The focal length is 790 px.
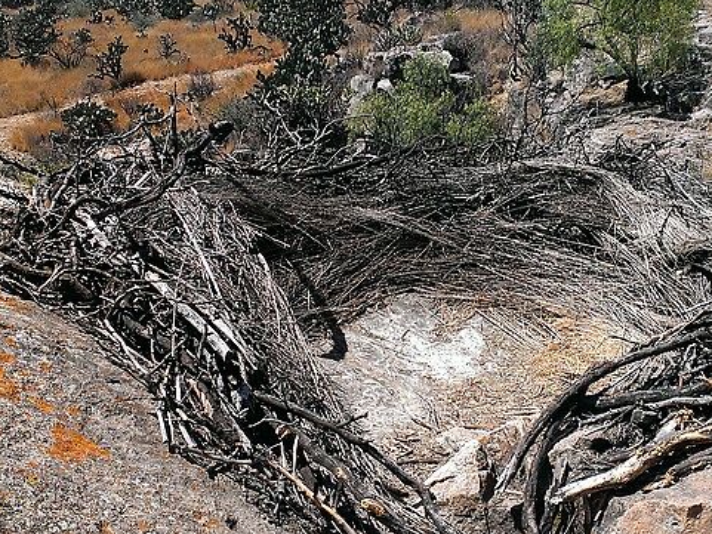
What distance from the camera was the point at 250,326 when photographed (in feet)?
10.4

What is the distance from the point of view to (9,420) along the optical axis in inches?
89.5

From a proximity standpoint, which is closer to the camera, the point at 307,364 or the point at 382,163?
the point at 307,364

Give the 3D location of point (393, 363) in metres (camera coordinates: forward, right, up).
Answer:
(4.25, 0.20, -0.51)

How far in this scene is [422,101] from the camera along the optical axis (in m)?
10.2

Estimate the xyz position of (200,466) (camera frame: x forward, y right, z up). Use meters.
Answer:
(2.47, -0.47, -0.60)

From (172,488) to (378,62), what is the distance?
1376cm

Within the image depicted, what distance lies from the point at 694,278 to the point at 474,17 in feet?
65.5

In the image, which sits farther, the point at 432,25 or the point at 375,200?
the point at 432,25

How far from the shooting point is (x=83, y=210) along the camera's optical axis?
3.77 meters

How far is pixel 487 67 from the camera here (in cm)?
1671

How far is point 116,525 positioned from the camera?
2.03 metres

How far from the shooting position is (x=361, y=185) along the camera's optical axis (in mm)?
5068

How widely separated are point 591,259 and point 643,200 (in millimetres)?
533

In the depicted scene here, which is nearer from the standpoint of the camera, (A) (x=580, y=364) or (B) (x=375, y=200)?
(A) (x=580, y=364)

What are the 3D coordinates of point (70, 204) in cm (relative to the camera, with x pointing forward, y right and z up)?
(375, -132, 29)

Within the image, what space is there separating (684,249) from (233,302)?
8.40 feet

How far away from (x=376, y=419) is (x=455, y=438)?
43 centimetres

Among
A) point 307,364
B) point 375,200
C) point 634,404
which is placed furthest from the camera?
point 375,200

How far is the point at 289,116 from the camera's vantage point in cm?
768

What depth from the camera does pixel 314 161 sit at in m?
5.10

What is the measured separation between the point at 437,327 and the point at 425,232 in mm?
595

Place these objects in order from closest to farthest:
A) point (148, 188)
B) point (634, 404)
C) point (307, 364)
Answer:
point (634, 404) < point (307, 364) < point (148, 188)
